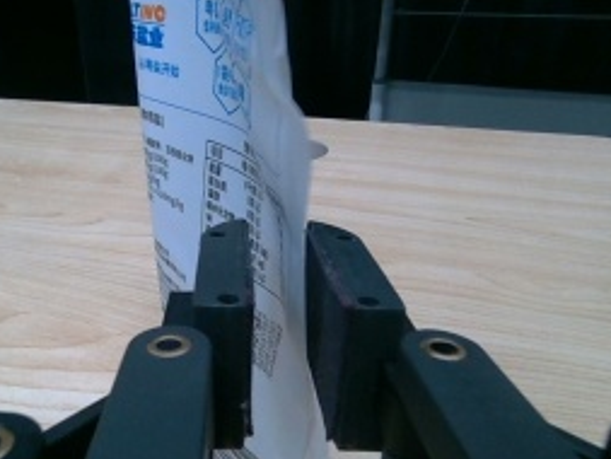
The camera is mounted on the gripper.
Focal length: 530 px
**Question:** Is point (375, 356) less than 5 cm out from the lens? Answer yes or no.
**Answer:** no

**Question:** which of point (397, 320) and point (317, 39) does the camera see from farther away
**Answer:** point (317, 39)

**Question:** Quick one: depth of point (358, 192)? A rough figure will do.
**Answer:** Somewhere near 36 cm.

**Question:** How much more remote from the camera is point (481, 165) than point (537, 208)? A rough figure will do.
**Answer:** About 6 cm.

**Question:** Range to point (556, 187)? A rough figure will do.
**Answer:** 37 cm from the camera.

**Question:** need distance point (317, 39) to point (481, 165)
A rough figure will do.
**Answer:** Close to 134 cm.

